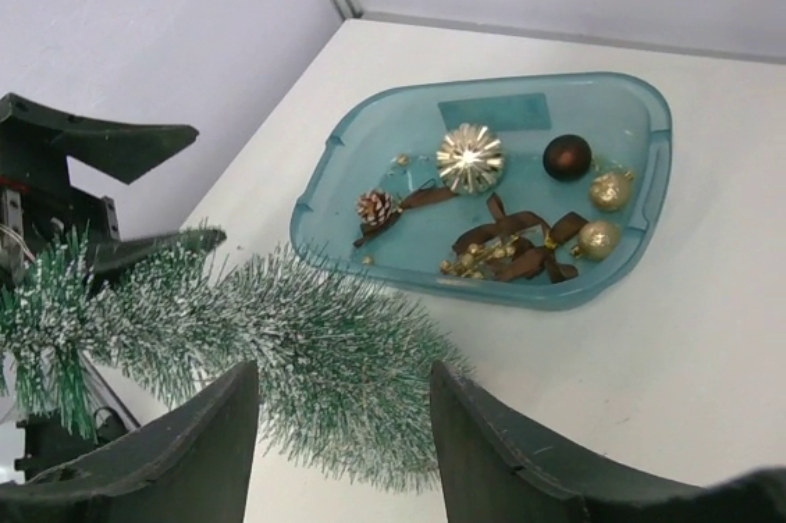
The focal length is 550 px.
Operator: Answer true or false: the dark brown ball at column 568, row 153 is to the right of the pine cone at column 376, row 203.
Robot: true
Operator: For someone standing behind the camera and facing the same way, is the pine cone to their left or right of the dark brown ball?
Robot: left
